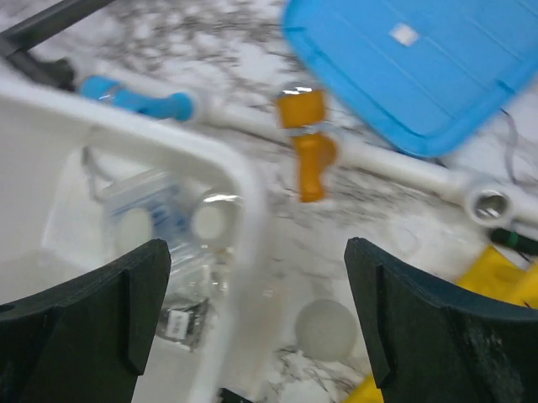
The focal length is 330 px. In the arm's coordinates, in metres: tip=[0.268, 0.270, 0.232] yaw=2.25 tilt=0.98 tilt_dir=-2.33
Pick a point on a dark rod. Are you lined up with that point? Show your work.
Dark rod: at (32, 31)
Going straight down, the gripper lands at: (304, 239)
Error right in the picture: about -0.269 m
Error up in the picture: about 0.218 m
Picture right, in the arm's axes = (cos(yaw), sin(yaw)) = (cos(2.25), sin(2.25)) = (-0.628, 0.778)
Picture up, in the arm's axes = (-sin(yaw), cos(yaw)) = (-0.778, -0.628)
Move = error right * picture right + error up * picture up = -0.269 * (-0.628, 0.778) + 0.218 * (-0.778, -0.628) = (-0.001, -0.346) m
Target = tip + move = (0.268, 0.270) + (-0.001, -0.346) = (0.267, -0.076) m
Length of the move = sqrt((-0.001)^2 + (-0.346)^2) = 0.346 m
Lined up (within 0.02 m)? 0.346 >= 0.02, so no
